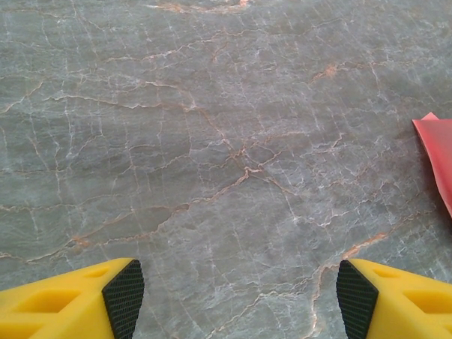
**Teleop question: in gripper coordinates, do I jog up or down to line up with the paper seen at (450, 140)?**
Down.

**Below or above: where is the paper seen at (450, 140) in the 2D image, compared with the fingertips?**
Above.

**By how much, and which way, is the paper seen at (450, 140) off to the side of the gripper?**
Right: 21.1 cm.

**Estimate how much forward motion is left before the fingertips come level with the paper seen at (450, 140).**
20.8 cm.

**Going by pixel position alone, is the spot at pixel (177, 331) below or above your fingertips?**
Below.

